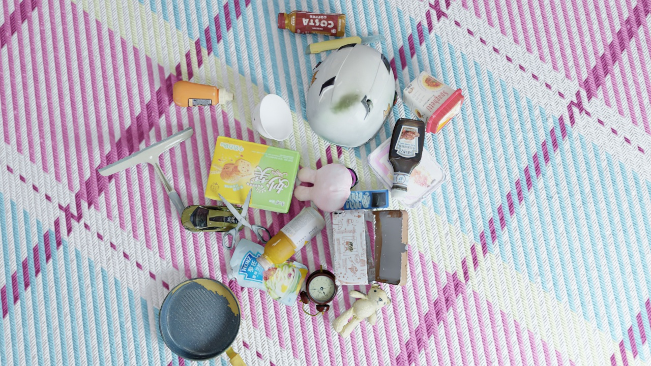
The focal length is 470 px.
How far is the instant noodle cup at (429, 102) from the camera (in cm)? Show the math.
Edge pixels: (414, 79), (451, 119)
True span ≈ 13.8 cm
Span in pixels = √((451 - 414)² + (119 - 79)²) = 54 px
Distance from the camera = focal length × true span / span in pixels = 470 × 13.8 / 54 = 120.1 cm
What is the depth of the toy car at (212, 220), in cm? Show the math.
Edge pixels: (180, 220), (238, 220)
True span ≈ 14.3 cm
Span in pixels = 238 - 180 = 58 px
Distance from the camera = focal length × true span / span in pixels = 470 × 14.3 / 58 = 115.9 cm
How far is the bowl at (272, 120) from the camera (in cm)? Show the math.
Edge pixels: (272, 94), (273, 139)
True span ≈ 11.6 cm
Span in pixels = √((273 - 272)² + (139 - 94)²) = 45 px
Distance from the camera = focal length × true span / span in pixels = 470 × 11.6 / 45 = 121.2 cm
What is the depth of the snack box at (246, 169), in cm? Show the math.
Edge pixels: (210, 166), (295, 183)
True span ≈ 21.6 cm
Span in pixels = √((295 - 210)² + (183 - 166)²) = 87 px
Distance from the camera = focal length × true span / span in pixels = 470 × 21.6 / 87 = 116.7 cm
